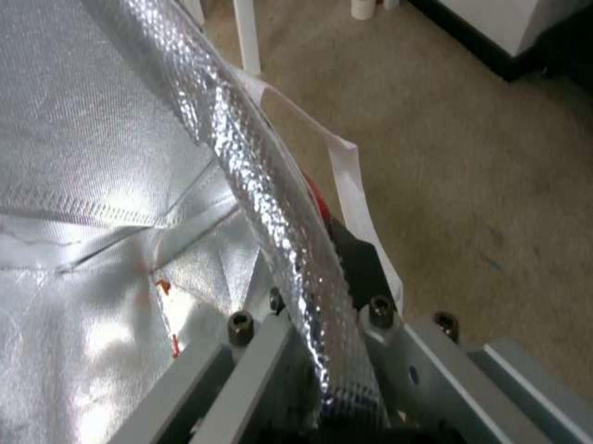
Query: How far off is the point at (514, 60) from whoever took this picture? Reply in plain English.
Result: The depth is 788 mm.
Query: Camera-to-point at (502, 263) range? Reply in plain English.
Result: Estimated at 599 mm.
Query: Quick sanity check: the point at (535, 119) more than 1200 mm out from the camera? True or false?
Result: False
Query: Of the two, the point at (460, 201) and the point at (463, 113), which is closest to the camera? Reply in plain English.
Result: The point at (460, 201) is nearer the lens.
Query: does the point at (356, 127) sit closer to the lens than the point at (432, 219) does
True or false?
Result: False
